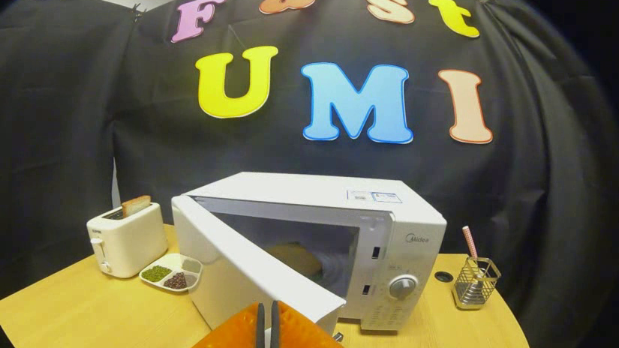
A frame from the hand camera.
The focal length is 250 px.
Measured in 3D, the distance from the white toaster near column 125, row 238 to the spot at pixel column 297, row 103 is 0.682 metres.
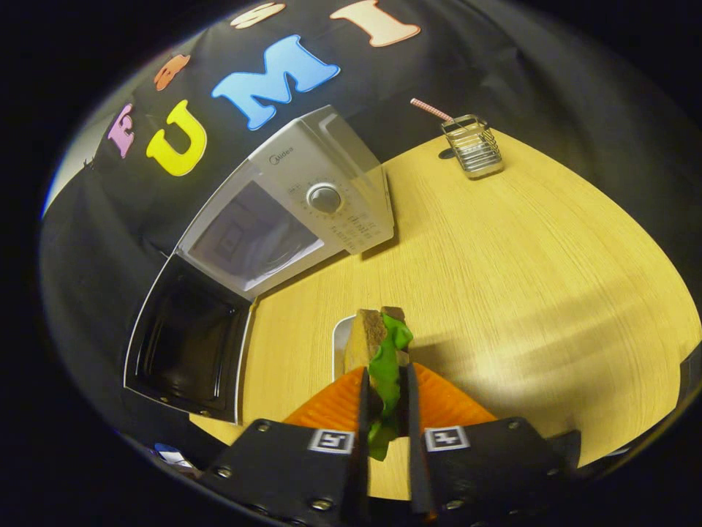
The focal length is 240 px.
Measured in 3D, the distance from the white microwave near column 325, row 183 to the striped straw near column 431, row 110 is 0.278 metres.
